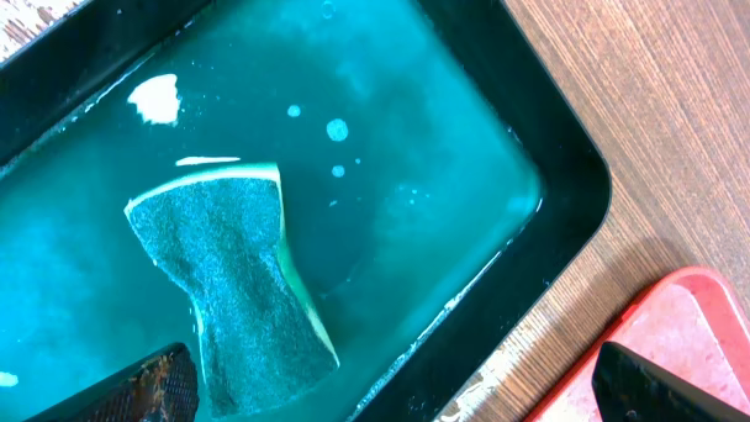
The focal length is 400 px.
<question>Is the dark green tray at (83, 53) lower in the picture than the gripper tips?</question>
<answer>No.</answer>
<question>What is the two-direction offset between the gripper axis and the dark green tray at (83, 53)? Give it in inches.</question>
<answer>Go 4.0 in to the left and 2.6 in up.</answer>
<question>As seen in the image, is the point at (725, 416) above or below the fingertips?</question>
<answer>The point at (725, 416) appears below the fingertips in the image.</answer>
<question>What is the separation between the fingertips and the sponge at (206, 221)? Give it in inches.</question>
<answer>About 3.4 in straight-line.</answer>
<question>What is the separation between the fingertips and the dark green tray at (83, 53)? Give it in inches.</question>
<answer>About 5.5 in straight-line.</answer>
